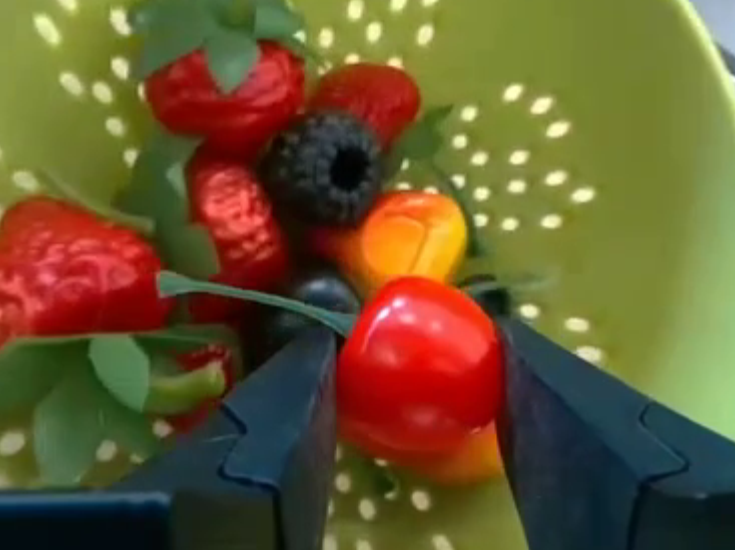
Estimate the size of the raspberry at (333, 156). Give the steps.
Physical size: about 2.3 cm
Edge pixels: (293, 217), (358, 120)
Apparent size = sqrt((358 - 293)^2 + (217 - 120)^2) = 117 px
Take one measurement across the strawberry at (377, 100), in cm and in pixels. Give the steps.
Physical size: about 2.2 cm
Edge pixels: (325, 74), (412, 118)
Apparent size = sqrt((412 - 325)^2 + (118 - 74)^2) = 97 px
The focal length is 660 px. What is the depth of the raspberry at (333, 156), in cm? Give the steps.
Depth = focal length * physical size / apparent size = 660 * 2.3 / 117 = 13.0 cm
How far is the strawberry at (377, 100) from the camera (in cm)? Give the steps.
Depth = focal length * physical size / apparent size = 660 * 2.2 / 97 = 15.0 cm
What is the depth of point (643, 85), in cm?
12.9
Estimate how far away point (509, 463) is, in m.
0.094
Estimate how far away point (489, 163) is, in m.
0.154
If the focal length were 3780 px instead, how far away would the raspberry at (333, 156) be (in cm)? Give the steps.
Depth = focal length * physical size / apparent size = 3780 * 2.3 / 117 = 74.3 cm
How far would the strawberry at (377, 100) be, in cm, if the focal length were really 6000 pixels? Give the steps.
Depth = focal length * physical size / apparent size = 6000 * 2.2 / 97 = 136.1 cm
